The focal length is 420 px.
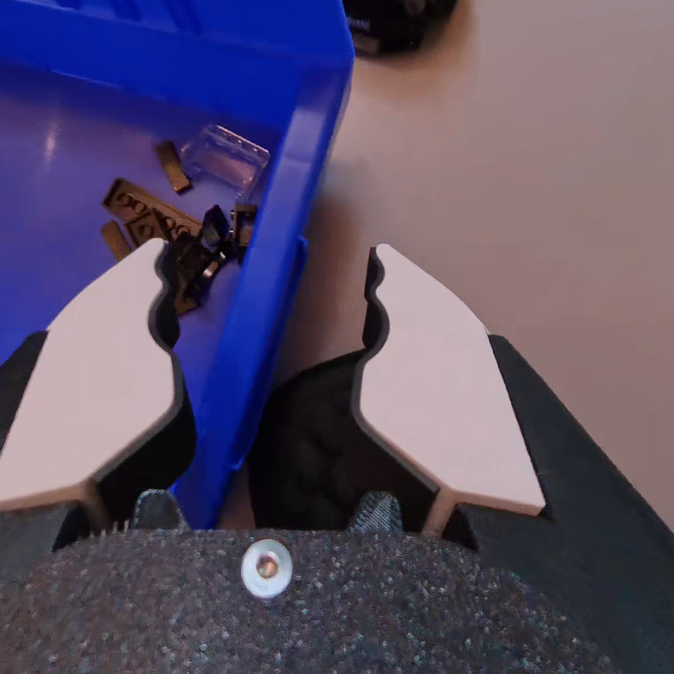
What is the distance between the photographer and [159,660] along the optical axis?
4.5cm

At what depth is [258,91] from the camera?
15.2cm

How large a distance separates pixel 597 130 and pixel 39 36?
236 mm

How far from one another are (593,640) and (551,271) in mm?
155

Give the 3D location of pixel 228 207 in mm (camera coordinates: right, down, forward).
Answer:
(-50, -60, 181)

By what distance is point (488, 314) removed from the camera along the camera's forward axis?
0.616ft

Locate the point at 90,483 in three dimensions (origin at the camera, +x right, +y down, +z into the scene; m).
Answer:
(-0.036, 0.021, 0.060)

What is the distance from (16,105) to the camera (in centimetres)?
17.3

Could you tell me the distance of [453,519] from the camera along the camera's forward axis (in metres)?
0.068

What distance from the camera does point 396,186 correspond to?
18.3 cm

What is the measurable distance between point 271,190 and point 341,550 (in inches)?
4.26

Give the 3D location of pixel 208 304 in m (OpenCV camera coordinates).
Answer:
(-0.059, -0.016, 0.184)

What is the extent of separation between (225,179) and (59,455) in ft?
0.483

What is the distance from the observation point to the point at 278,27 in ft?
0.383

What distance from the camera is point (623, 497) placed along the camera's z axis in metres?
0.072

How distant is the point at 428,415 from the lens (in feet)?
0.256

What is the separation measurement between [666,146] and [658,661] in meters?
0.196
